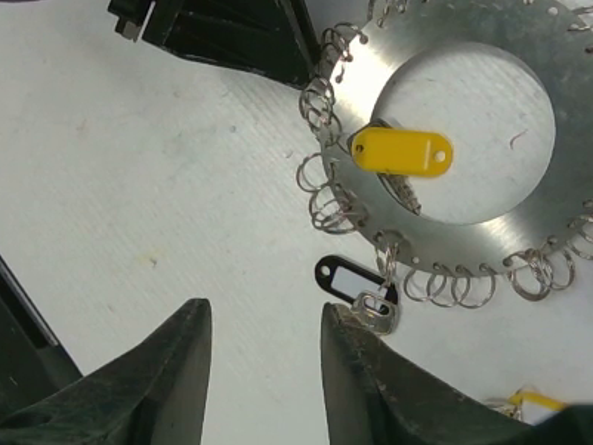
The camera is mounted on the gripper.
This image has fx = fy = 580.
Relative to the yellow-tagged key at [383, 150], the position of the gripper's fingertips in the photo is lower.
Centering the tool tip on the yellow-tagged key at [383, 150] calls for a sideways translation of 5.7 centimeters to the right.
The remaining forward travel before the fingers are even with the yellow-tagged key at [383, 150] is 14.2 centimeters.
